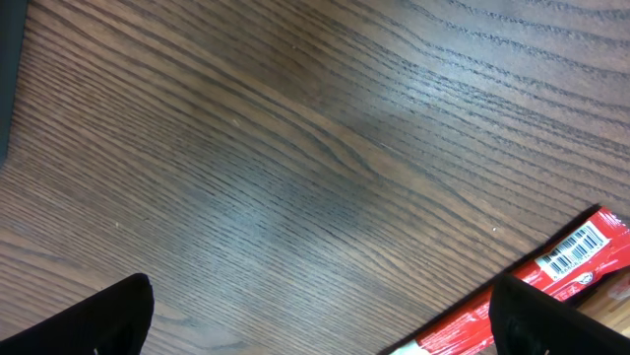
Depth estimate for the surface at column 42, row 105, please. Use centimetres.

Roughly 16.8 centimetres.

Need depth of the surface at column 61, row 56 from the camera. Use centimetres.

Roughly 15.9 centimetres.

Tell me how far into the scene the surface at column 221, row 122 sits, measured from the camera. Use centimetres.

Roughly 16.4 centimetres.

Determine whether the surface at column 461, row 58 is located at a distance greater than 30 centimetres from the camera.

No.

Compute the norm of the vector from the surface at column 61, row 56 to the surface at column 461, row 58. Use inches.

Roughly 7.7 inches.

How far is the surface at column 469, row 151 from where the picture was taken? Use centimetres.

Roughly 15.9 centimetres.

